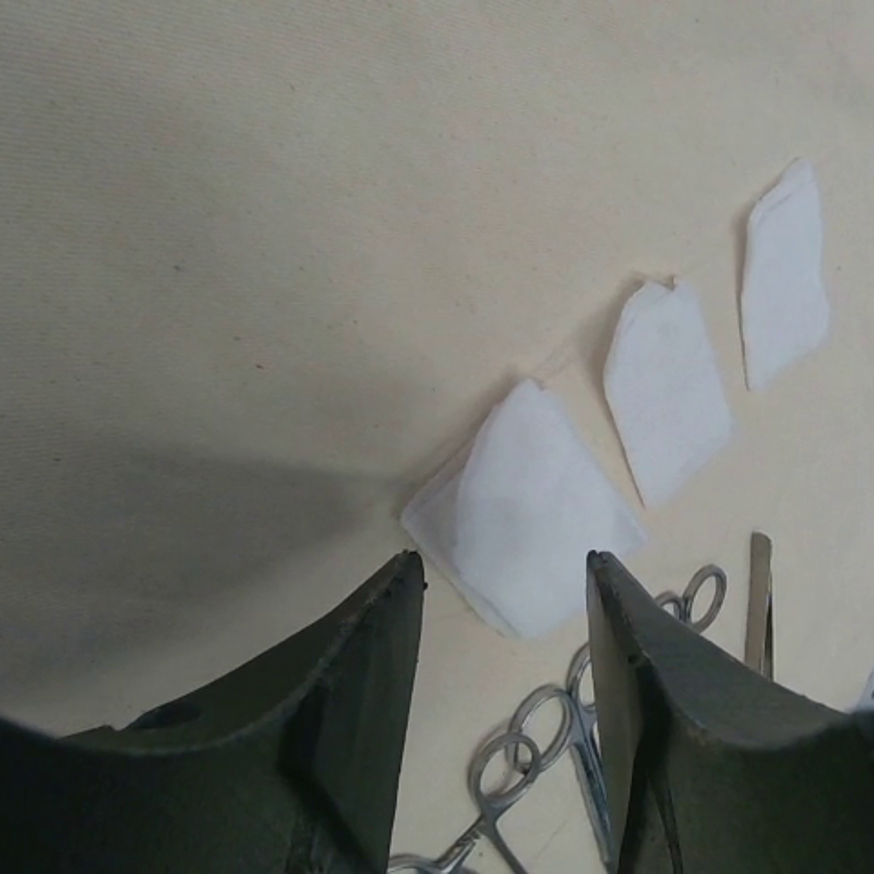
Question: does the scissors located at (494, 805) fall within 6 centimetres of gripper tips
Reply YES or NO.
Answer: NO.

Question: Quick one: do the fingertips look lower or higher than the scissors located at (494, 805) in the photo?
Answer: Higher.

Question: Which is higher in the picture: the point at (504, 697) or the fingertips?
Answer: The fingertips.

